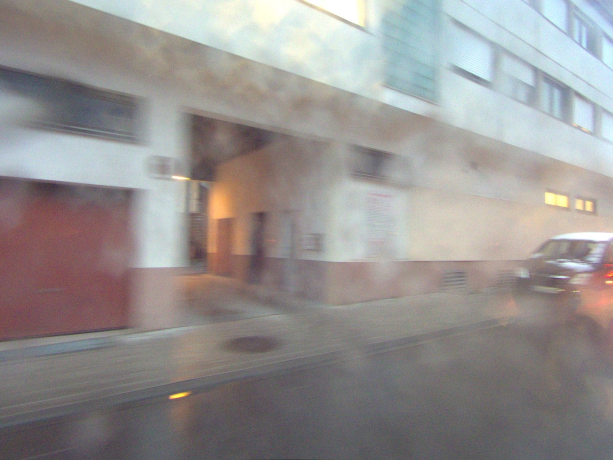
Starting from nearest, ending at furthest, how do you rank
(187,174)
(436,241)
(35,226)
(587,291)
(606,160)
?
(35,226) → (587,291) → (436,241) → (187,174) → (606,160)

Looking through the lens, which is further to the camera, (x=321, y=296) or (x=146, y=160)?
(x=321, y=296)

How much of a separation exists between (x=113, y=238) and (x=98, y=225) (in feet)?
0.89

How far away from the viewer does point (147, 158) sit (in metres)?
5.84

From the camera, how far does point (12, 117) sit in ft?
15.8

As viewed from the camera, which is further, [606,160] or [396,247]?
[606,160]

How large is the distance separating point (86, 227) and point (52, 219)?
1.43 feet

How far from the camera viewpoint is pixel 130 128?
18.7 feet

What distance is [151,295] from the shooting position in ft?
19.2

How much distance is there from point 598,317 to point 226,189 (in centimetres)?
1040

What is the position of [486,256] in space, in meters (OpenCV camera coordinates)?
(5.50, 0.77, 11.73)

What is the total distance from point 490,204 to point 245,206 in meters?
7.60

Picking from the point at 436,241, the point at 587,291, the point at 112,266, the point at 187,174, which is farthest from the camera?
the point at 187,174

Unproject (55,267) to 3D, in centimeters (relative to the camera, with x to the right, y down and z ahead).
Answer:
(-362, 52, 531)

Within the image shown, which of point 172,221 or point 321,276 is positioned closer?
point 172,221

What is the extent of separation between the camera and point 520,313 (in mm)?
8323

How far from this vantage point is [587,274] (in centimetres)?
808

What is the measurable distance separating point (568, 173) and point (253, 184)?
12.8 metres

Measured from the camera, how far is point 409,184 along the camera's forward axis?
31.7 feet

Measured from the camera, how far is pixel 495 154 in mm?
12141

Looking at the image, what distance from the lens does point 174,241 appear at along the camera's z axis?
19.9 feet

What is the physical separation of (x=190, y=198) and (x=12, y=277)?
800 inches

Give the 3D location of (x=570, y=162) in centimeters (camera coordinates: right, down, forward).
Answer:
(917, -225, 1346)
